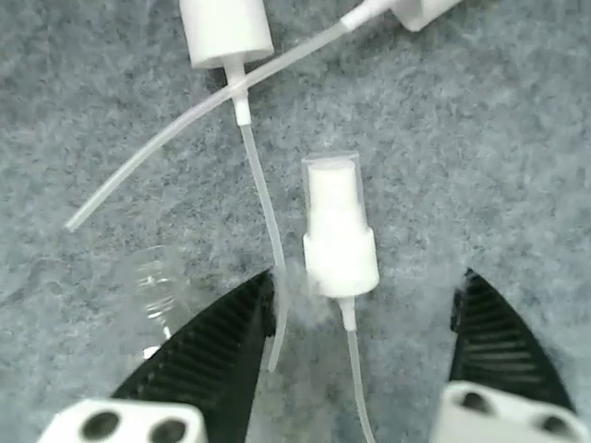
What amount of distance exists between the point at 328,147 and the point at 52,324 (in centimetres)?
11.9

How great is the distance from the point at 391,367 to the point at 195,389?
0.098 m

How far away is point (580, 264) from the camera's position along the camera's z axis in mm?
148

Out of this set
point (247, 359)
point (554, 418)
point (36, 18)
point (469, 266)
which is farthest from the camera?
point (469, 266)

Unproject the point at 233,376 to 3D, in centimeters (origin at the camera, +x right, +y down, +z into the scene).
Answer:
(-1.3, 3.3, 9.0)

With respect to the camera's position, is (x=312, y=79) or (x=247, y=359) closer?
(x=247, y=359)

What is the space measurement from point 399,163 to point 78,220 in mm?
110

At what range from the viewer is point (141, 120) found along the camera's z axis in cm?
13.4

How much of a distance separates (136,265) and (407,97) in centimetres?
10.8

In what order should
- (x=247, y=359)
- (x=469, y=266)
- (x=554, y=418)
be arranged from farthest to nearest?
(x=469, y=266), (x=247, y=359), (x=554, y=418)

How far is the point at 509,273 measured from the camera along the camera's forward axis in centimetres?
14.9

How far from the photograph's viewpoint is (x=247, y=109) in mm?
125

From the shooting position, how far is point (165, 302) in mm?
152

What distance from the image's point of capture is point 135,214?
0.143 metres

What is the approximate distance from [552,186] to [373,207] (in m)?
0.060

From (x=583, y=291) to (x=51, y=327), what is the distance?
0.194m

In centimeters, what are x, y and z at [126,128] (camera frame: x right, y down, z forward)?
(-5.4, -3.0, 13.5)

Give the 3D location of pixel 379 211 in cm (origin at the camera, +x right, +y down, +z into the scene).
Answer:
(2.9, -0.3, 14.2)

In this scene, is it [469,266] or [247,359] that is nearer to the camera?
[247,359]

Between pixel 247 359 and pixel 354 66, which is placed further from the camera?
pixel 354 66

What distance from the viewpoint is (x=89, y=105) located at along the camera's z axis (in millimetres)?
133

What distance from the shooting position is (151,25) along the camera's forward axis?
0.126m

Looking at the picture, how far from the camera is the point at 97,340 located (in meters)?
0.155
